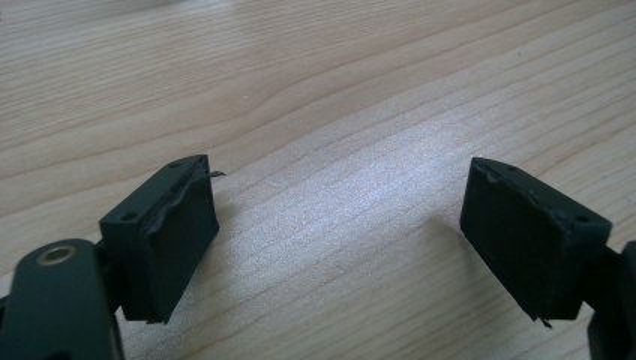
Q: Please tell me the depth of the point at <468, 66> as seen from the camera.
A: Around 14.1 cm
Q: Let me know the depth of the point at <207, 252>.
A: Around 10.2 cm
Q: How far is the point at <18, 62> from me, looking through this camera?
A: Around 12.7 cm
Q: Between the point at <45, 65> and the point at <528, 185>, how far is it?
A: Around 17.2 cm
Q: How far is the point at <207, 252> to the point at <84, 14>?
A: Around 12.2 cm
